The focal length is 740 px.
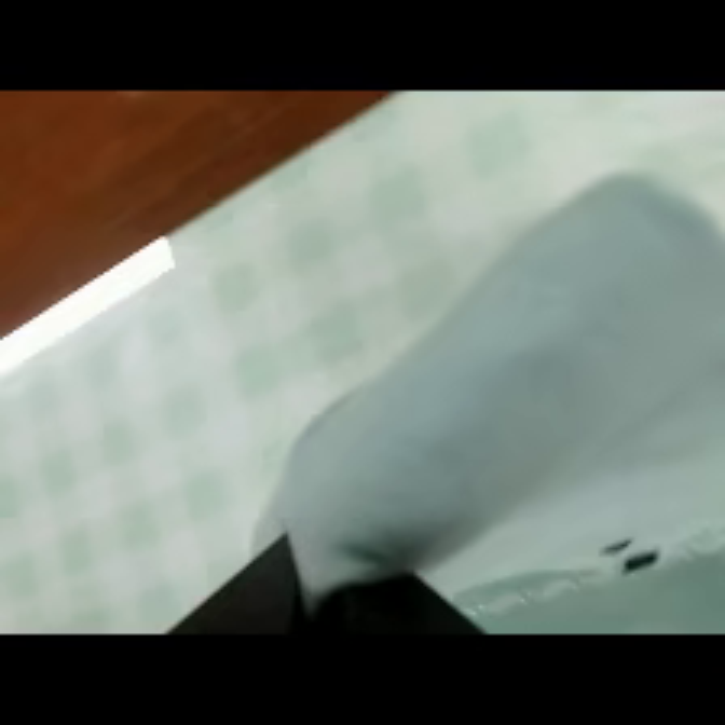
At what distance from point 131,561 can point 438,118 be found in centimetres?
45.3

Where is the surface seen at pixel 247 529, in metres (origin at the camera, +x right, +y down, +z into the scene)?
(-0.056, 0.105, 0.613)

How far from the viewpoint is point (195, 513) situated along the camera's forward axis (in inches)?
25.08

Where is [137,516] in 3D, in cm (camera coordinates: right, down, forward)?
(-15.9, 10.2, 66.6)

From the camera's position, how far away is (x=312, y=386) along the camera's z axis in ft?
1.95

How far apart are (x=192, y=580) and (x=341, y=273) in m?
0.29

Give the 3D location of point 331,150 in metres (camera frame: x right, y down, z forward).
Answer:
(0.014, -0.205, 0.601)

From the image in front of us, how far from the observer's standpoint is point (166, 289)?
668 mm

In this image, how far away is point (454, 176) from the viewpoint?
21.67 inches

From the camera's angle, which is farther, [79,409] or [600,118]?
[79,409]

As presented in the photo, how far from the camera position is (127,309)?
68.8cm

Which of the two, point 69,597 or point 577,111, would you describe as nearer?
point 577,111

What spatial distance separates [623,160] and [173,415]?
40.5 centimetres

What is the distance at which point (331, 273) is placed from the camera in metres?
0.59

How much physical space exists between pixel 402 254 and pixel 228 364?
175 millimetres

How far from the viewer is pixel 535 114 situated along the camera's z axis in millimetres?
525

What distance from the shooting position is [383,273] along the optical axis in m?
0.57

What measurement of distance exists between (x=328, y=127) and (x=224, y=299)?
16.5cm

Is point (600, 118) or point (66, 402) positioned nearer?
point (600, 118)

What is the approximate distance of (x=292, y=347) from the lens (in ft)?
1.98

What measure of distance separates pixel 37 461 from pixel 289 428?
11.19 inches
